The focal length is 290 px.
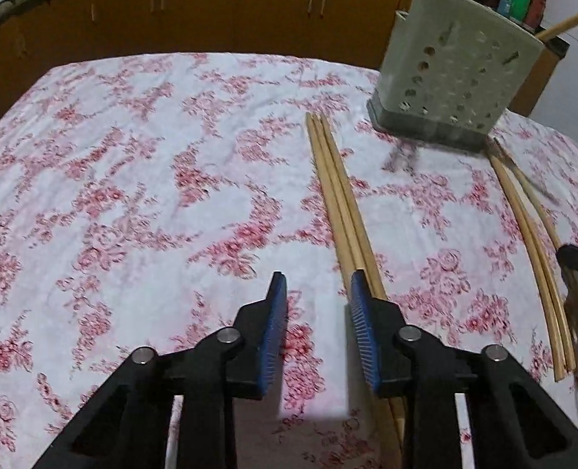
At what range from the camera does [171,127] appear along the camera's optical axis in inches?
8.50

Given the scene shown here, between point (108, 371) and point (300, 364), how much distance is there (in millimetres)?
97

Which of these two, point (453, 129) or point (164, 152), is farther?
point (453, 129)

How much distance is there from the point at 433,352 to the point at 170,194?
6.68 inches

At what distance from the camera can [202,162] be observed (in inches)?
7.72

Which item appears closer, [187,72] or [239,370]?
[239,370]

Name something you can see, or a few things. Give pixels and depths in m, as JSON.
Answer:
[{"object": "floral tablecloth", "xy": [133, 184], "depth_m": 0.178}, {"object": "pale perforated utensil holder", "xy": [454, 91], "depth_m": 0.199}]

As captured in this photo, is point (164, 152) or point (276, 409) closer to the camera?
point (276, 409)

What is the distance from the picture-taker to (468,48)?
161mm

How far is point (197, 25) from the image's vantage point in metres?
1.055

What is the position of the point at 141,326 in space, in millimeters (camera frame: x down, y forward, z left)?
(47, 128, 75)

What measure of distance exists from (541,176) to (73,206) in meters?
0.476

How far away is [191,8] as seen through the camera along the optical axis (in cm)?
97.9

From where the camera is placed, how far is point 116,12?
36.43 inches

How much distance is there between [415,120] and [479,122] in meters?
0.072

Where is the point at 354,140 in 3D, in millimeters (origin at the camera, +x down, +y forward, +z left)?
(-80, 231, -55)

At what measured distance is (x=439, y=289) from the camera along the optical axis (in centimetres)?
15.7

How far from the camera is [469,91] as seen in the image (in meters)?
0.195
